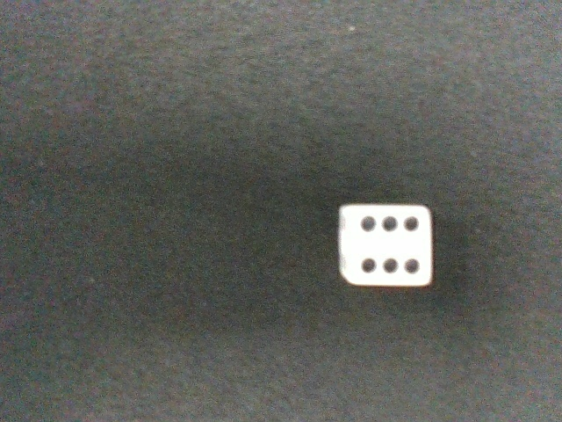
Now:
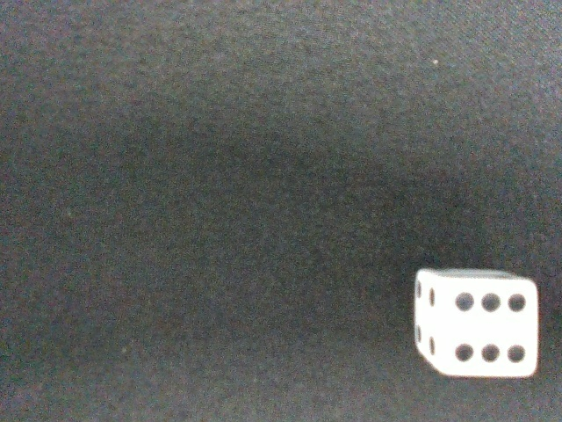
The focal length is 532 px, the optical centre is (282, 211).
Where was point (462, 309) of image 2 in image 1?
[366, 229]
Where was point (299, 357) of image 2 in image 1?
[243, 284]
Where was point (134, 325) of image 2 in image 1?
[100, 261]
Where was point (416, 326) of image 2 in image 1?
[341, 254]
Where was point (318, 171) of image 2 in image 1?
[254, 125]
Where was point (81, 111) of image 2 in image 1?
[48, 77]
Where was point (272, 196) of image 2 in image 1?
[216, 147]
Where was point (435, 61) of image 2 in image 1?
[352, 28]
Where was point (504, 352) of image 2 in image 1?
[402, 264]
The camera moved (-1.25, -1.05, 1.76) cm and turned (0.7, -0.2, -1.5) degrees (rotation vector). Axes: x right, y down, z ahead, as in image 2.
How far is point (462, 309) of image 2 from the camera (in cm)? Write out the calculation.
In image 1: (366, 229)
Lens distortion: small
Corrected for the turn = (366, 229) rotated by (-0.7, 0.2, 1.5) degrees = (367, 238)
Shift in x = 367 − 462 = -95 px
Pixels from centre = 367 − 282 = 85 px
Depth = (focal length × move right − pixels from centre × move ahead) ÷ shift = (532 × (-1.25) − 85 × 1.76) ÷ (-95) = (-665 − 149.6) ÷ (-95) = -814.6 ÷ (-95) = 8.6 cm
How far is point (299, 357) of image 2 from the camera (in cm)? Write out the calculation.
In image 1: (243, 284)
Lens distortion: small
Corrected for the turn = (243, 284) rotated by (-0.7, 0.2, 1.5) degrees = (243, 290)
Shift in y = 290 − 357 = -67 px
Pixels from centre = 290 − 211 = 79 px
Depth = (focal length × move down − pixels from centre × move ahead) ÷ shift = (532 × (-1.05) − 79 × 1.76) ÷ (-67) = (-558.6 − 139.04) ÷ (-67) = -697.64 ÷ (-67) = 10.4 cm
